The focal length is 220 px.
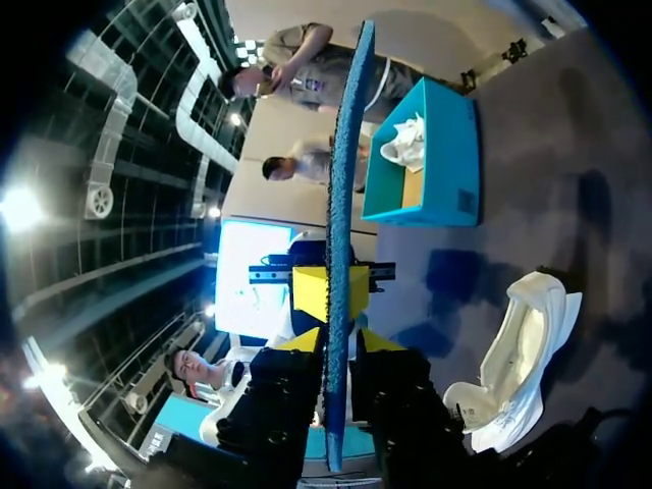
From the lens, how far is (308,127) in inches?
79.49

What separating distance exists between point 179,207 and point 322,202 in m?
4.666

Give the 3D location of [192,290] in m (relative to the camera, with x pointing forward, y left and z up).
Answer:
(5.193, 4.415, -1.199)

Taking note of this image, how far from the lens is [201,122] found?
3.886 meters

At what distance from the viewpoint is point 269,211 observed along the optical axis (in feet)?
6.210

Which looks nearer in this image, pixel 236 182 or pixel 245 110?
pixel 236 182

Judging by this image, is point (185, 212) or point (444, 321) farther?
point (185, 212)

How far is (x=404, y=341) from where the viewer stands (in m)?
0.579

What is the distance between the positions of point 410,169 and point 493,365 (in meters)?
0.632

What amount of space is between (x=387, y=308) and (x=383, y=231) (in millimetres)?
312

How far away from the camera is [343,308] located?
0.223 feet

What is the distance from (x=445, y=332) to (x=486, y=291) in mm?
144

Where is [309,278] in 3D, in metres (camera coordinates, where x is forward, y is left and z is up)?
(0.112, 0.017, -0.015)

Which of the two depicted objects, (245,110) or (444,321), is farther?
(245,110)

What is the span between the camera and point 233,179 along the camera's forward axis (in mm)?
1869

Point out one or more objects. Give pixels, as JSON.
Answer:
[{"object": "white shoe", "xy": [514, 357]}]

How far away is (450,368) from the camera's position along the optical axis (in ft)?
1.184

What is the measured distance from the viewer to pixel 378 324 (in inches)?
31.45
